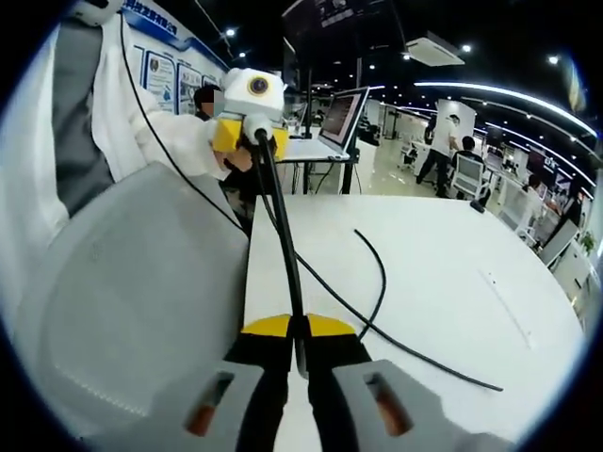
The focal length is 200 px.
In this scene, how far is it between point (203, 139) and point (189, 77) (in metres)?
3.00

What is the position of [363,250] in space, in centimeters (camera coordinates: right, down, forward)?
(14.2, 5.7, 43.9)

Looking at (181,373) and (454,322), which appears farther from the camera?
(454,322)

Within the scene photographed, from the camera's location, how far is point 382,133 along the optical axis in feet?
15.99

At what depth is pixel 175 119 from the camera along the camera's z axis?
0.24 meters

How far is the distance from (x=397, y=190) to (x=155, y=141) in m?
3.19

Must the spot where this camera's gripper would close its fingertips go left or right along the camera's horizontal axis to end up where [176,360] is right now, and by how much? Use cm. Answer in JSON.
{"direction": "left", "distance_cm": 14.7}

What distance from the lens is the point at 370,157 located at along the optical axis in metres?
2.01

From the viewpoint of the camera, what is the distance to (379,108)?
455.3 cm

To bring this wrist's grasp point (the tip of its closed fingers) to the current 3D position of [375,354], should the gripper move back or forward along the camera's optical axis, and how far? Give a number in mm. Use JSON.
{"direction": "forward", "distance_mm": 103}

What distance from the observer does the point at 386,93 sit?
432.0 cm

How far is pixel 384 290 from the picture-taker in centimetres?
33.2

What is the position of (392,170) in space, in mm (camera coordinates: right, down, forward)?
(1929, -1157, 3797)

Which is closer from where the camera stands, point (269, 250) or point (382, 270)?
point (382, 270)

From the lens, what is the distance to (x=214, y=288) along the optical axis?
0.925ft

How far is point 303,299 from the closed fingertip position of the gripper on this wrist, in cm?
20.3

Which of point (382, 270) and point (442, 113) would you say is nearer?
point (382, 270)

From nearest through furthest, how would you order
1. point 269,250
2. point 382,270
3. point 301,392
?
point 301,392, point 382,270, point 269,250

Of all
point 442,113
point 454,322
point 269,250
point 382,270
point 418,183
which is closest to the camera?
point 454,322

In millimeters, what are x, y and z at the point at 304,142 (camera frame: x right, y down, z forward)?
(12, -344, 775)

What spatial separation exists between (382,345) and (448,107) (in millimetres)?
6351

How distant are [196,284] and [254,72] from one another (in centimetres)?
29.3

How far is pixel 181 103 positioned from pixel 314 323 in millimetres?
2915

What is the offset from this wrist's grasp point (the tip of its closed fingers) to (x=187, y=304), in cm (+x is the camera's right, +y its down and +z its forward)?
(-15.5, 4.3, 8.8)

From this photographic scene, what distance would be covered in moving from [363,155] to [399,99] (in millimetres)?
4216

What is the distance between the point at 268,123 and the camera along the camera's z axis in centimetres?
12.4

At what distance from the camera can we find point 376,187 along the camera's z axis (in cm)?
288.6
